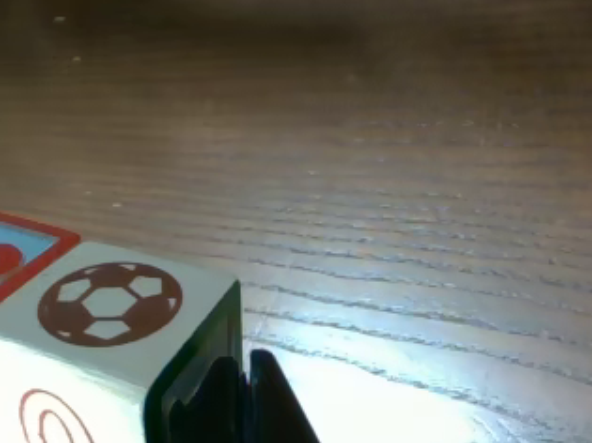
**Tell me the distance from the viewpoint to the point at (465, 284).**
About 18.9 centimeters.

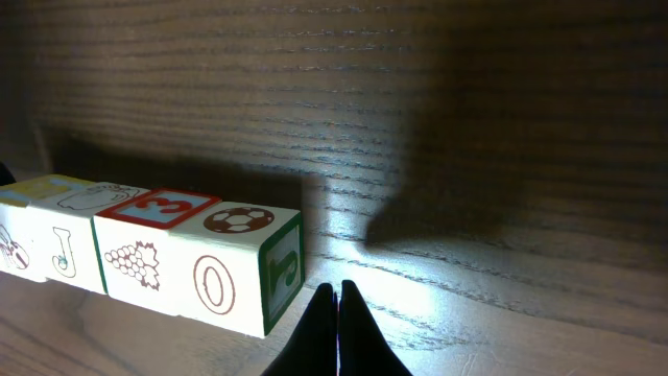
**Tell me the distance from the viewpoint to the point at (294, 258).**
About 11.0 centimeters.

